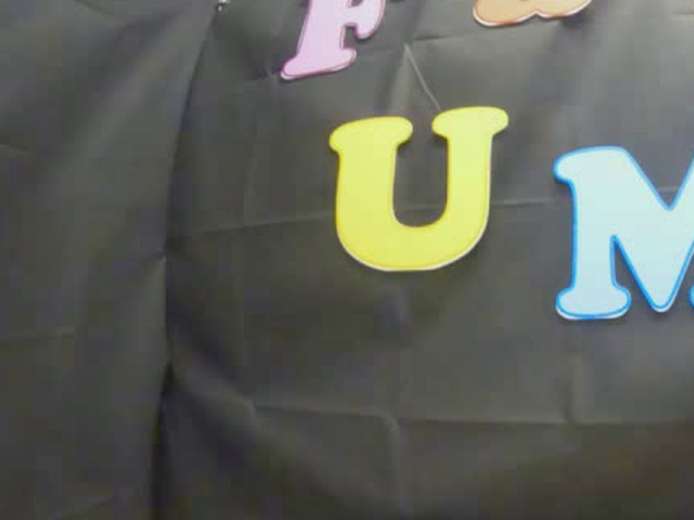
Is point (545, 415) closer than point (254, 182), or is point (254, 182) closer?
point (545, 415)

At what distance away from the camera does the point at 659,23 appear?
0.803m

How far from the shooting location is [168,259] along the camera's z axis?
1.392m

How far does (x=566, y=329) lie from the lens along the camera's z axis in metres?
0.771

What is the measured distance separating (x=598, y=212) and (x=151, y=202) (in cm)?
112.9

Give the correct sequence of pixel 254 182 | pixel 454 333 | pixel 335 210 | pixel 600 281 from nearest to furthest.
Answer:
pixel 600 281 → pixel 454 333 → pixel 335 210 → pixel 254 182

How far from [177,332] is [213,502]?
0.483 metres

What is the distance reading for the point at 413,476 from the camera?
0.872 meters

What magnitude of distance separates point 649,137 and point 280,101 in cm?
90.1

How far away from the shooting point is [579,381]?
2.424ft

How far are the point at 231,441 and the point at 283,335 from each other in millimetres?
330

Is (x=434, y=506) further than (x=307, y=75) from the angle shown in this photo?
No

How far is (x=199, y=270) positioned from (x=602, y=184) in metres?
0.973

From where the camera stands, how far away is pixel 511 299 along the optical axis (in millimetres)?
838

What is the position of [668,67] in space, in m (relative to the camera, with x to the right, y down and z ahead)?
(0.545, -0.431, 0.770)

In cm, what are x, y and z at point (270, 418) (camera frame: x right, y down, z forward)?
(-18.8, 37.3, 109.2)

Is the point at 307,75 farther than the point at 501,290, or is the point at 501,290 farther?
the point at 307,75

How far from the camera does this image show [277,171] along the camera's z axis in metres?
1.227

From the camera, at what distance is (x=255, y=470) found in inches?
43.40

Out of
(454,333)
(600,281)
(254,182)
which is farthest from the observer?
(254,182)

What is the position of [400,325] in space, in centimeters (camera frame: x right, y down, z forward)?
(9.7, 13.6, 94.9)

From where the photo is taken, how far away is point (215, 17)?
160.9 cm

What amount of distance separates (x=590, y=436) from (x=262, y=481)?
745 millimetres
